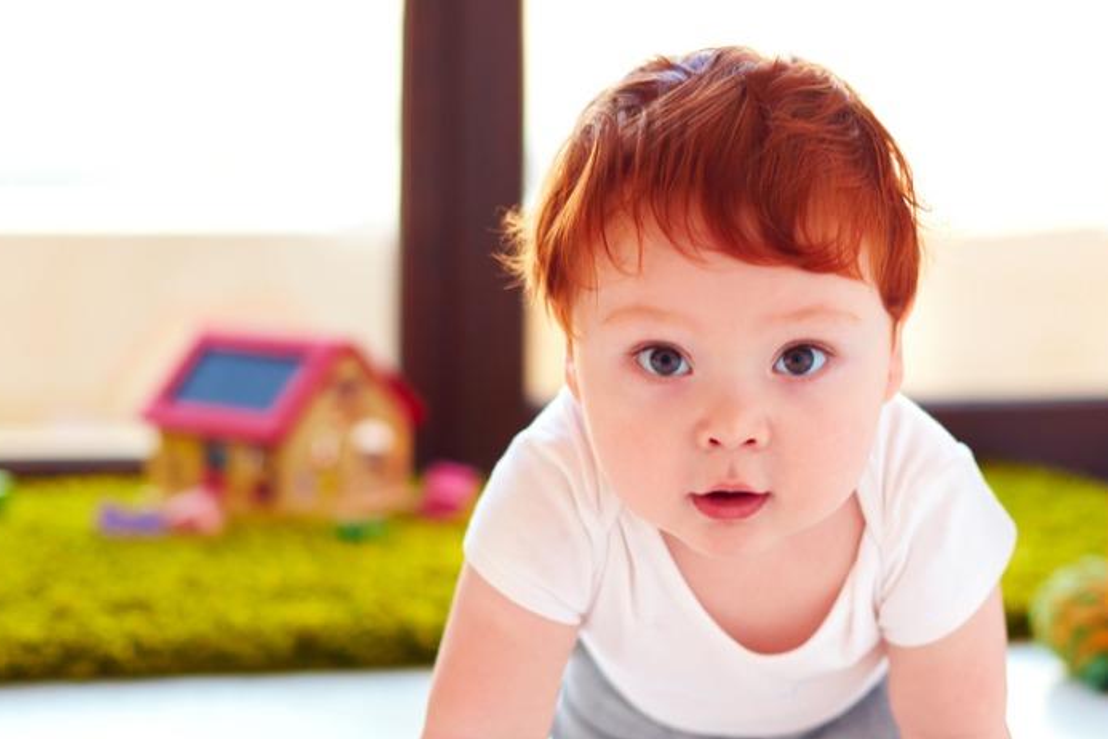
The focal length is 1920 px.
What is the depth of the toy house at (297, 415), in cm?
209.4
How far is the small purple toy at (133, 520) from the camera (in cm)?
196.8
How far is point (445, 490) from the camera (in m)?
2.107
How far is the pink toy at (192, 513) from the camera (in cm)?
198.9
